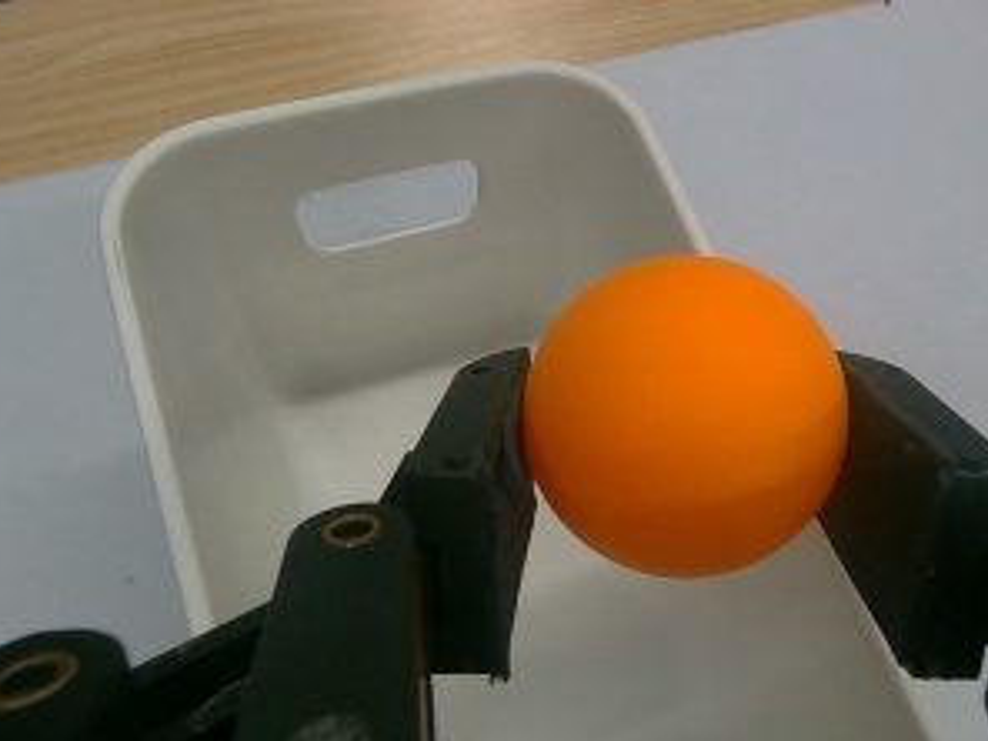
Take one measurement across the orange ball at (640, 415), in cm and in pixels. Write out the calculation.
True span ≈ 3.9 cm
Edges: (525, 415), (846, 415)
Span in the image = 846 − 525 = 321 px
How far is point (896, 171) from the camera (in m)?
0.28
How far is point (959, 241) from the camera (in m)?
0.27
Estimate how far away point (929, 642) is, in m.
0.08
